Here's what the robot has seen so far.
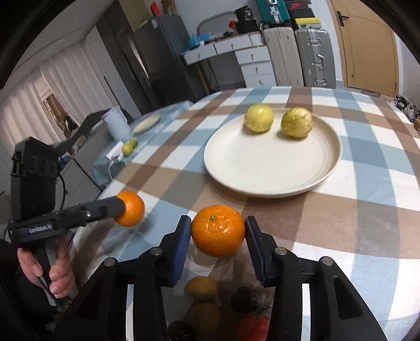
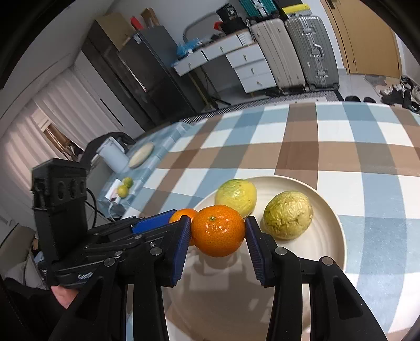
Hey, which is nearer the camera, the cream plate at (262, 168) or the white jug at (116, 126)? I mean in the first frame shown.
cream plate
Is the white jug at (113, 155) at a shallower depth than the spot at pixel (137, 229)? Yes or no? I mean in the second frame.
no
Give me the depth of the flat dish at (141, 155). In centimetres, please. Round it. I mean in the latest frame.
84
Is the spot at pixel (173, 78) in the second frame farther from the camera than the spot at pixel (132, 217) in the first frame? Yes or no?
yes
